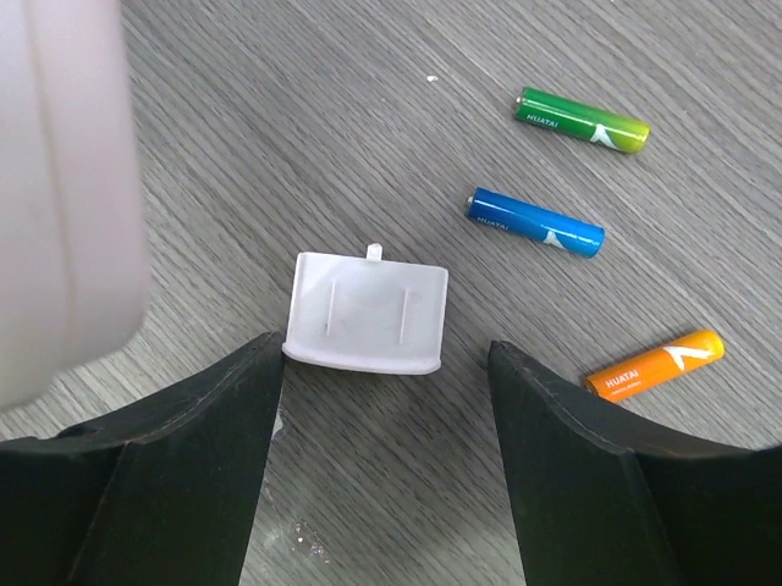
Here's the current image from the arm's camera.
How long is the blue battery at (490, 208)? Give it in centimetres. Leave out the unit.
4.3
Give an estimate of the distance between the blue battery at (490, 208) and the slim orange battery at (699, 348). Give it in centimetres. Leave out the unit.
7.7
